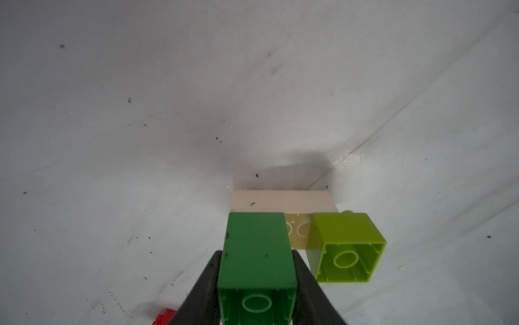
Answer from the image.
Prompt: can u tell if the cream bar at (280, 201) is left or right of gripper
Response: Easy: right.

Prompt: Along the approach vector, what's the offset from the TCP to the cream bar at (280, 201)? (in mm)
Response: 29 millimetres in the pointing direction.

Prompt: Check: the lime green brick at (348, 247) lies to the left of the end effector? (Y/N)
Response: N.

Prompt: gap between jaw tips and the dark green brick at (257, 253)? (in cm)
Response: I estimate 1.5 centimetres.

